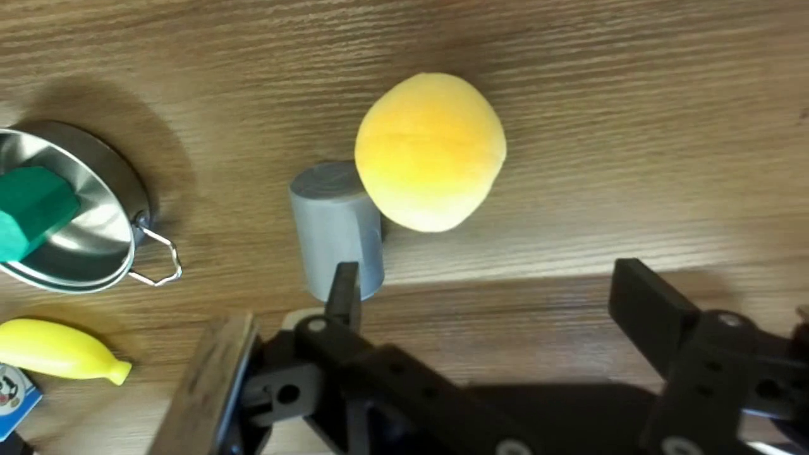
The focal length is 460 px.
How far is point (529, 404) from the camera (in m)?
0.089
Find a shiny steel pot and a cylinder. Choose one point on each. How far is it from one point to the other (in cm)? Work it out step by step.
Shiny steel pot: pixel (116, 172), depth ≈ 23.4 cm
Cylinder: pixel (334, 241), depth ≈ 21.8 cm
Difference in the image plane ≈ 11.7 cm
Depth difference = 23.4 - 21.8 = 1.6 cm
Straight-line distance = sqrt(difference in the image plane^2 + depth difference^2) = sqrt(11.7^2 + 1.6^2) = 11.8 cm
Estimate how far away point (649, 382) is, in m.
0.299
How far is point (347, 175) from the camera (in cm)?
22.1
